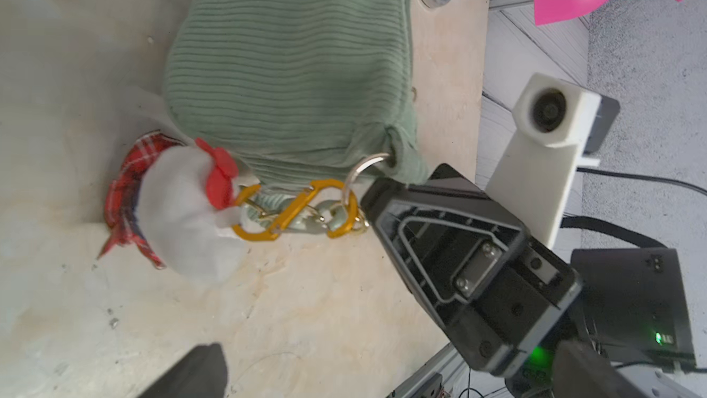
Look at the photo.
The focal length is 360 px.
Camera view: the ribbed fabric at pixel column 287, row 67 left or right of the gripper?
left
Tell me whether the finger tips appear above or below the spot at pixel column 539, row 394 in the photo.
Above.
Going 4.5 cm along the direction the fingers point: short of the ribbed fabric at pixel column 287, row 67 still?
Yes.
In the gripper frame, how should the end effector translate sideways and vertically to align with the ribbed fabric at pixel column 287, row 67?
4.2 cm left, 4.6 cm up.
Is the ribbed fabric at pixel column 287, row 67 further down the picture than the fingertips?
No.
